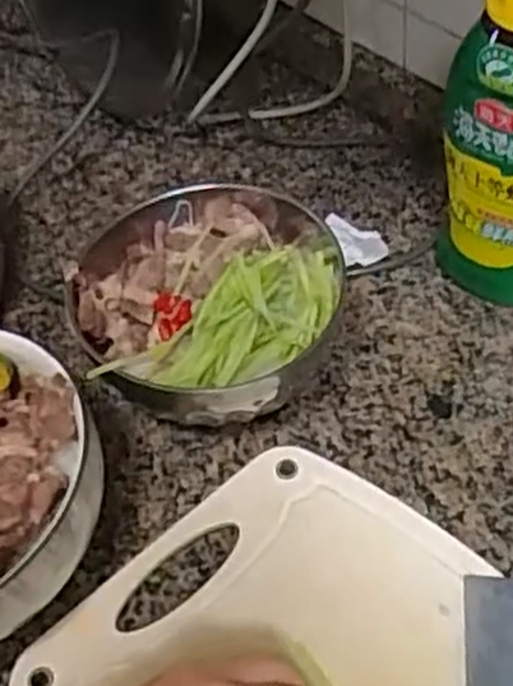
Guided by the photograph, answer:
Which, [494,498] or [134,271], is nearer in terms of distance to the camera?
[494,498]

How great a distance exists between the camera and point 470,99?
506 millimetres

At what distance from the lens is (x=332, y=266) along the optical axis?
58.0 centimetres

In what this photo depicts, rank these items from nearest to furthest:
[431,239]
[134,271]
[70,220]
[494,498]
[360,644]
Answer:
1. [360,644]
2. [494,498]
3. [134,271]
4. [431,239]
5. [70,220]

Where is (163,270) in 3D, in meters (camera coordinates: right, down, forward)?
(-0.061, -0.048, 0.586)

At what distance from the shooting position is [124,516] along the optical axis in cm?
55.7

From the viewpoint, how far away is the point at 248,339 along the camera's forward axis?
535 millimetres

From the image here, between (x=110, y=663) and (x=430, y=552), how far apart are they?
0.19m

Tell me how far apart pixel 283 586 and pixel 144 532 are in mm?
99

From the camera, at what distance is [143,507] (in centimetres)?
56.0

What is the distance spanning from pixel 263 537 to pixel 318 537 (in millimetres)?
33

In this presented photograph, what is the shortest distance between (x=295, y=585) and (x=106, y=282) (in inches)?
9.31

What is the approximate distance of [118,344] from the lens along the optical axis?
57.9 centimetres

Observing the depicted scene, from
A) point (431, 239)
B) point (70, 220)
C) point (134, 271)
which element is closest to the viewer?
point (134, 271)

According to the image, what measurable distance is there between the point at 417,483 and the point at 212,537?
0.13 metres

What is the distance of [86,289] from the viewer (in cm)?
57.9

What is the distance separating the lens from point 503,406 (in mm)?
565

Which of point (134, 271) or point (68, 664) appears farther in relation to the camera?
point (134, 271)

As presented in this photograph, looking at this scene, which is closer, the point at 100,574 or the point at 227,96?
the point at 100,574

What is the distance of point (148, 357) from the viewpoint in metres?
0.55

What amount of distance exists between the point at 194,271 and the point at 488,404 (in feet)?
0.70

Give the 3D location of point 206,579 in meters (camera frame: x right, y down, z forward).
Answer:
(-0.029, 0.141, 0.522)

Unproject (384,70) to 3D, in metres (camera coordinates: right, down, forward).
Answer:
(0.106, -0.223, 0.707)
